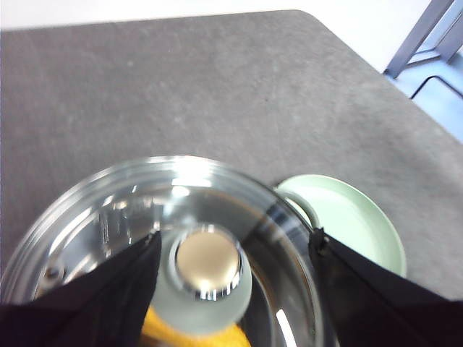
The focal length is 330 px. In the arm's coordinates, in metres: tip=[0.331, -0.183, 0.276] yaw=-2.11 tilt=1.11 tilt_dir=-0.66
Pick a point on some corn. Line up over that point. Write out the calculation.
Corn: at (170, 334)
Spot straight below the gripper: (200, 320)
Offset right in the picture: about -0.016 m
Offset up in the picture: about -0.007 m
Picture right, in the arm's axes = (cos(yaw), sin(yaw)) = (cos(-2.11), sin(-2.11)) = (-0.513, -0.858)
Picture up, in the arm's axes = (-sin(yaw), cos(yaw)) = (0.858, -0.513)
Move = offset right * picture right + offset up * picture up = -0.016 * (-0.513, -0.858) + (-0.007) * (0.858, -0.513) = (0.002, 0.017) m
New position = tip + move = (0.331, -0.183) + (0.002, 0.017) = (0.333, -0.166) m
Distance to move = sqrt(0.002^2 + 0.017^2) = 0.017 m
Lined up to begin with (within 0.02 m)? 0.017 < 0.02, so yes
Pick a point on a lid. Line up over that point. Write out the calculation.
Lid: at (181, 238)
Spot straight below the gripper: (200, 320)
Offset right in the picture: about -0.018 m
Offset up in the picture: about 0.039 m
Picture right, in the arm's axes = (cos(yaw), sin(yaw)) = (cos(-2.11), sin(-2.11)) = (-0.513, -0.858)
Picture up, in the arm's axes = (-sin(yaw), cos(yaw)) = (0.858, -0.513)
Move = offset right * picture right + offset up * picture up = -0.018 * (-0.513, -0.858) + 0.039 * (0.858, -0.513) = (0.043, -0.005) m
New position = tip + move = (0.331, -0.183) + (0.043, -0.005) = (0.374, -0.188) m
Distance to move = sqrt(0.043^2 + (-0.005)^2) = 0.043 m
Lined up to begin with (within 0.02 m)? 0.043 >= 0.02, so no
